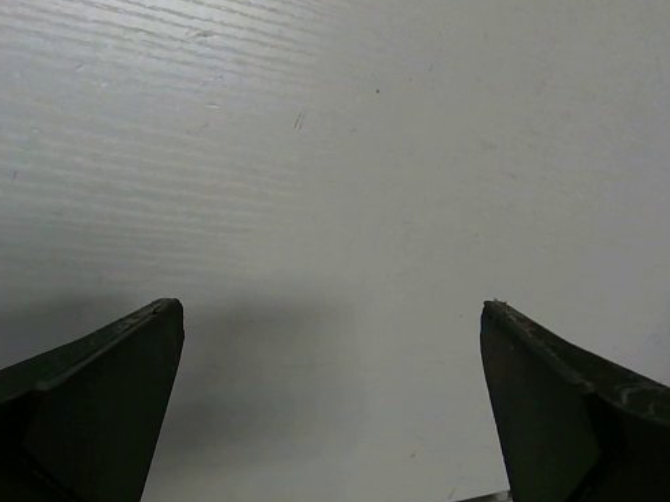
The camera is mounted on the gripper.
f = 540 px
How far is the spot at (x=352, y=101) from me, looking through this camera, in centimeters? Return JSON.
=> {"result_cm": 23.3}
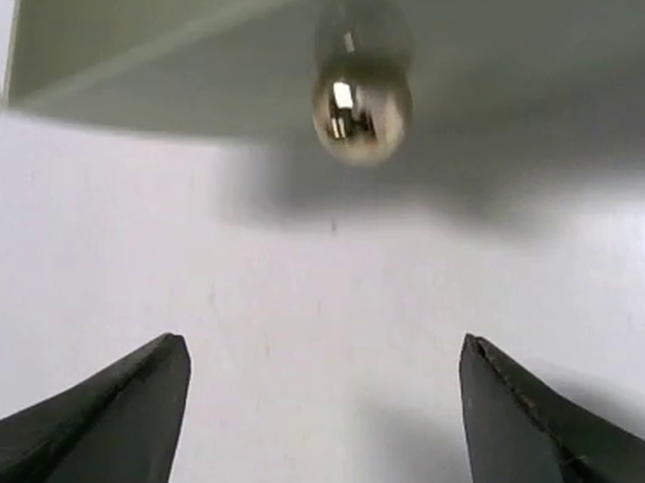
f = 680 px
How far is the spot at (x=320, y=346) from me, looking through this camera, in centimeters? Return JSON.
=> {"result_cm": 23.0}
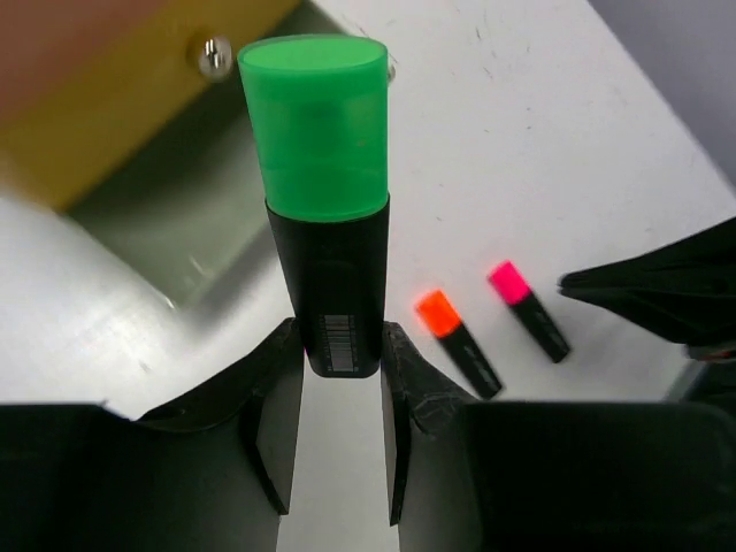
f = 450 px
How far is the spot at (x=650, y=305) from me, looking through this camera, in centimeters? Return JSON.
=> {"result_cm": 26.7}
